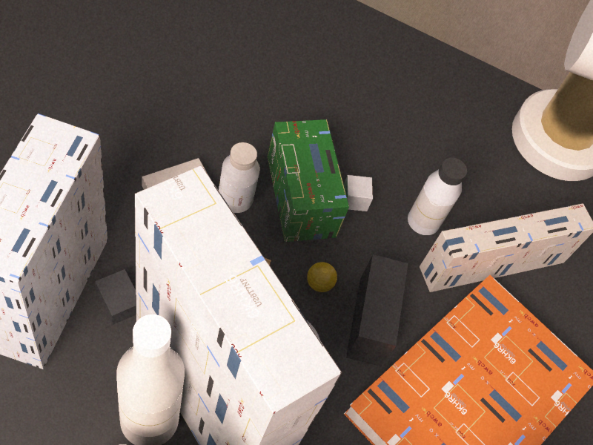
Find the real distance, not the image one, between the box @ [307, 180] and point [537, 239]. 273 mm
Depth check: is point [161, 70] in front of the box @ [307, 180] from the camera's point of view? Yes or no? no
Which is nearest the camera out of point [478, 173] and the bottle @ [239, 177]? the bottle @ [239, 177]
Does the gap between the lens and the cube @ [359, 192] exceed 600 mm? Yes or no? yes
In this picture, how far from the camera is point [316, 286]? 921 mm
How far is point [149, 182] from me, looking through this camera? 956 mm
